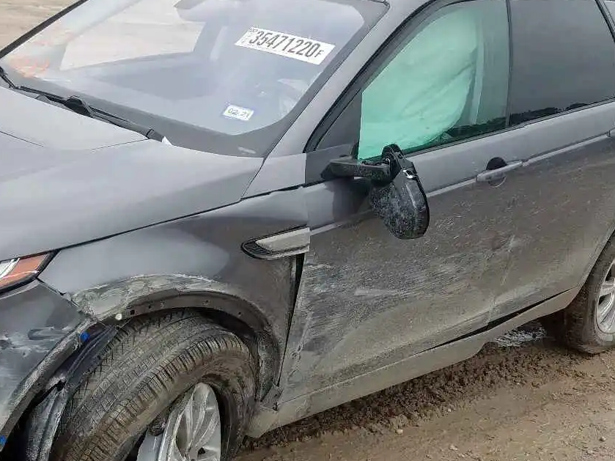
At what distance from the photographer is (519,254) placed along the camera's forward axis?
3.94 m

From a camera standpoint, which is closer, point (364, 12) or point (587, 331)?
point (364, 12)

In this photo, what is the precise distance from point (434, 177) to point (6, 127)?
57.7 inches

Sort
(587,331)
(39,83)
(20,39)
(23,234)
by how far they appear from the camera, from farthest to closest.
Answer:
1. (587,331)
2. (20,39)
3. (39,83)
4. (23,234)

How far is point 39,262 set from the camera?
2.36 m

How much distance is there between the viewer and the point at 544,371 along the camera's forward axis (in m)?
4.84

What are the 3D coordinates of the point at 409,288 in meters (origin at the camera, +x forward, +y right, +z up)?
(3.43, 0.36, -0.21)

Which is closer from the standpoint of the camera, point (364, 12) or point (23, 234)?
point (23, 234)

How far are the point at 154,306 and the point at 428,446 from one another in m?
1.76

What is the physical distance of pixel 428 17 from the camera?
343 cm

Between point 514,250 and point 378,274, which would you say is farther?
point 514,250

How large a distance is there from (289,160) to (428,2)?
0.90 metres

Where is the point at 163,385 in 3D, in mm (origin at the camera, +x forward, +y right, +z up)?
(2592, -400, -429)

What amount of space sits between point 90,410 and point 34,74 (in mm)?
1597

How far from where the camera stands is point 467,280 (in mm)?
3703

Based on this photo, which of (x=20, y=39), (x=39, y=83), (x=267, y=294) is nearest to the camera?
(x=267, y=294)

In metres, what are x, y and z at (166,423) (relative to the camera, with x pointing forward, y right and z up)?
(2.68, -0.40, -0.55)

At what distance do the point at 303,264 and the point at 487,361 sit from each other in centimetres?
217

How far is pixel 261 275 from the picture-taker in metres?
2.87

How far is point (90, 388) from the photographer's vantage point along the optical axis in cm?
249

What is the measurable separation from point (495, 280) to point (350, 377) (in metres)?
0.83

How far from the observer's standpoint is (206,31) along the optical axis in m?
3.54

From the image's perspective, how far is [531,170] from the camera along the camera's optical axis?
3815mm
